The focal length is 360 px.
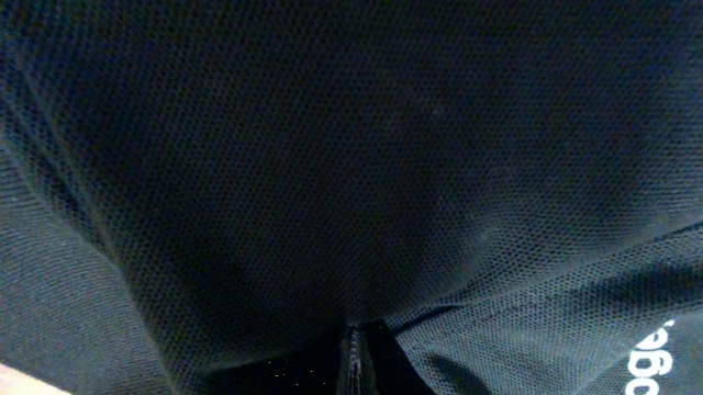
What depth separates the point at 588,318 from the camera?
100mm

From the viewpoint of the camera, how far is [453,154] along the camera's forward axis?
0.08 metres

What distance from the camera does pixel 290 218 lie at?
8.1cm

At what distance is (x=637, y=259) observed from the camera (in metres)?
0.10

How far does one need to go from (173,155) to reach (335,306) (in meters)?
0.05

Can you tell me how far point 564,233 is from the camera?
0.278 ft

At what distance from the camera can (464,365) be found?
0.11 m

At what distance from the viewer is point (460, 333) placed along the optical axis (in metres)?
0.10

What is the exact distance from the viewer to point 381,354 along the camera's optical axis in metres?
0.07

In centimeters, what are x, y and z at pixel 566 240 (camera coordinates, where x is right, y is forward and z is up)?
(5.1, 8.5, -1.0)

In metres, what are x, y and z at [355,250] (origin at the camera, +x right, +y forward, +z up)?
(0.000, 0.083, -0.012)

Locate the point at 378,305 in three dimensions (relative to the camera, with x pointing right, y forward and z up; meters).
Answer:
(0.006, 0.087, -0.026)

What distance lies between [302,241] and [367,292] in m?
0.02

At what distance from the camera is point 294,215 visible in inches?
3.19
